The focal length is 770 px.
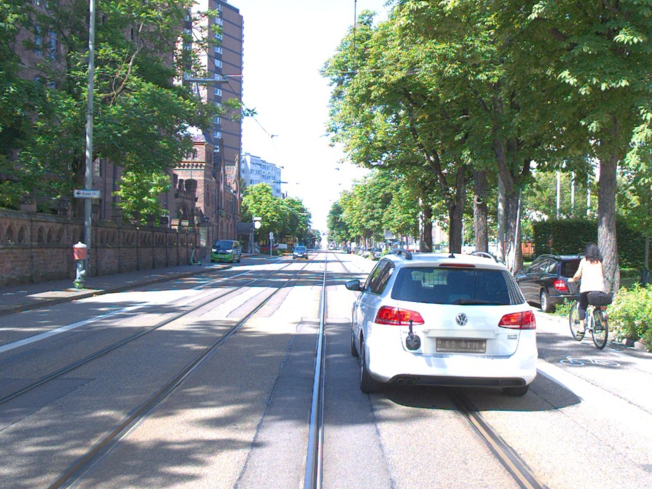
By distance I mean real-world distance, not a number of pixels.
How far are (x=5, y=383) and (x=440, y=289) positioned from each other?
15.7 ft

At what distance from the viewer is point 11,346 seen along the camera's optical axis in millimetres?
11338

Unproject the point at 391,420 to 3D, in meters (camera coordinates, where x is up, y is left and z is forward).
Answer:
(-1.47, -0.58, 6.76)

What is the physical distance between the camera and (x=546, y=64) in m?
20.0

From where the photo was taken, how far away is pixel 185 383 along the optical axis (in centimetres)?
853

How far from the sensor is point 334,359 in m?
10.3

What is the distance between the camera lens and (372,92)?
3238cm

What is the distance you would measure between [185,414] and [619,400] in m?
4.41

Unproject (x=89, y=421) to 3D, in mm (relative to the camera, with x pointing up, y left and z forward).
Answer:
(-1427, 2002, 6620)

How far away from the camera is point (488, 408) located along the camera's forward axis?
7.27m

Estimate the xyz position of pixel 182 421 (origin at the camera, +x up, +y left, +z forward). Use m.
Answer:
(-1.42, 1.20, 6.54)

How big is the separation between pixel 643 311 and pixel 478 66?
9.15 meters

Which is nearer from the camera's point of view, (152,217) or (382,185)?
(152,217)

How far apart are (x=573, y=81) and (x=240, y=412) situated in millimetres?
11240

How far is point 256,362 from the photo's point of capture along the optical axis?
32.2 feet

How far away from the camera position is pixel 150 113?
1552 inches

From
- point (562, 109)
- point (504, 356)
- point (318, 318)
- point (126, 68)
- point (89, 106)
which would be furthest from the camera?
point (126, 68)

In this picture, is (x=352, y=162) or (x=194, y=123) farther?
(x=352, y=162)

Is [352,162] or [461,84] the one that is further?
[352,162]

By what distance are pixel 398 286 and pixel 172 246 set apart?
139 ft

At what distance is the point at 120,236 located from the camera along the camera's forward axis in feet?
119

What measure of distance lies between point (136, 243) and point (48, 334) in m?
27.1

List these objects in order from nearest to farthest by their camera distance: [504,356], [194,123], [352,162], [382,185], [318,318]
[504,356] < [318,318] < [194,123] < [352,162] < [382,185]
